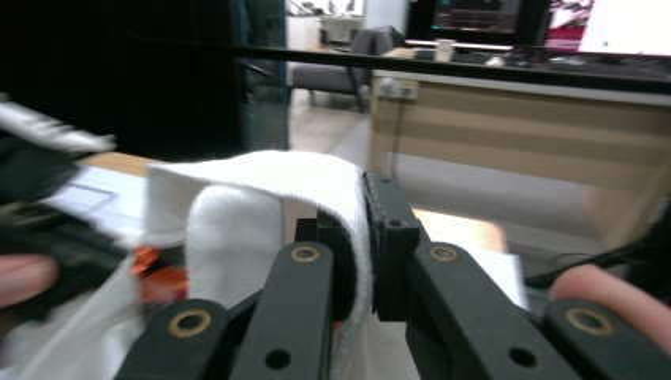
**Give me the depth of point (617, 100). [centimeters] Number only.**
127.0

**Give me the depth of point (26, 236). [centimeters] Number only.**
18.5

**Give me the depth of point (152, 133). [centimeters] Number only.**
148.8

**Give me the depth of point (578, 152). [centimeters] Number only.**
142.7

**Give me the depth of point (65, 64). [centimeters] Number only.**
118.9

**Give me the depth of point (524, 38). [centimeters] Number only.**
159.3

